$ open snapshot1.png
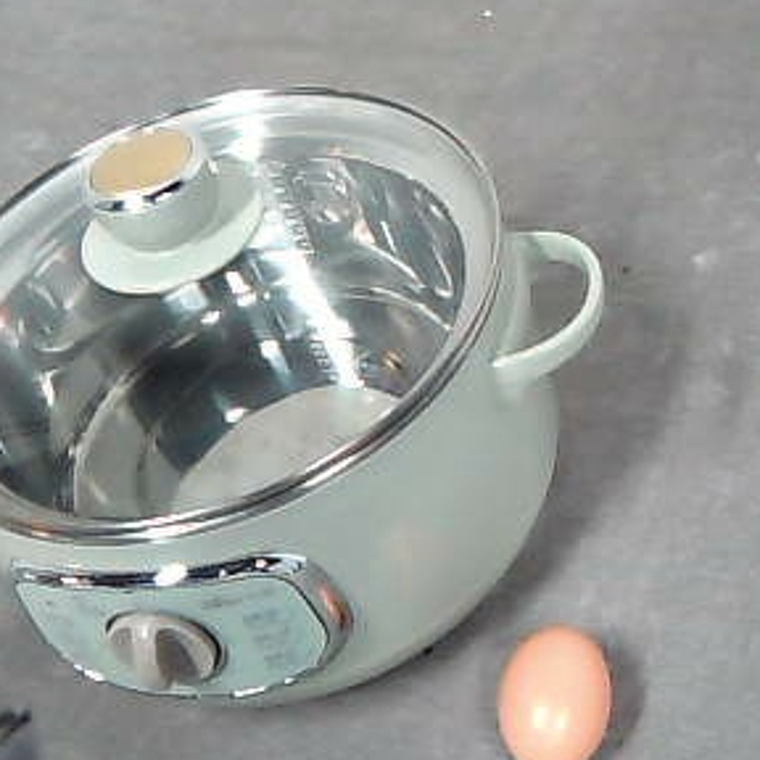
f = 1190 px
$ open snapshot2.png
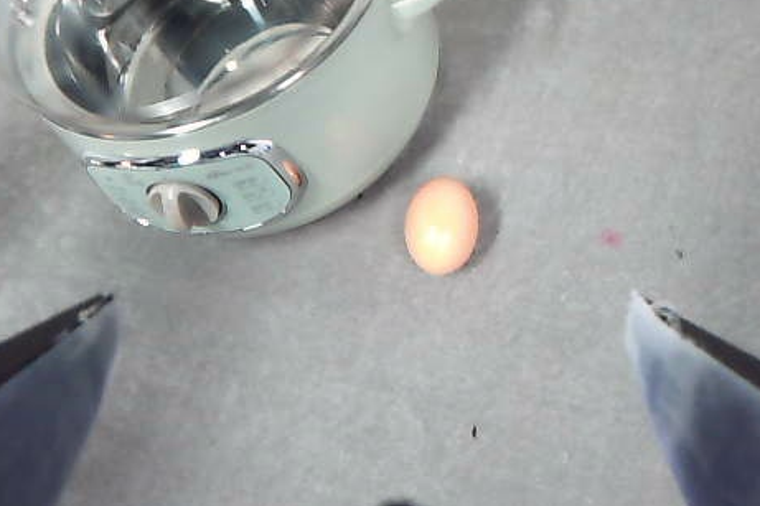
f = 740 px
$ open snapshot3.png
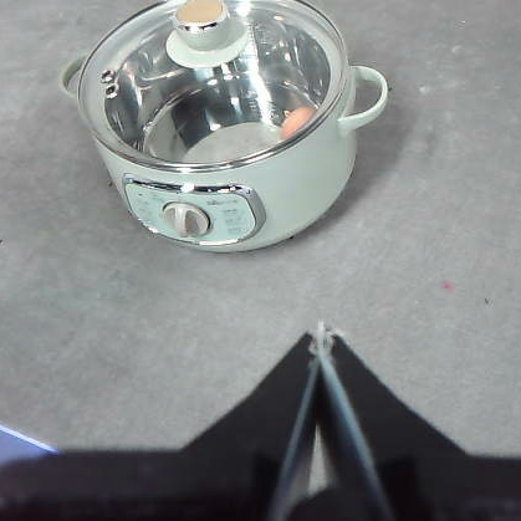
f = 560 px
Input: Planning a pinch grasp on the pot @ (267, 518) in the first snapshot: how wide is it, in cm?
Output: 22.3 centimeters
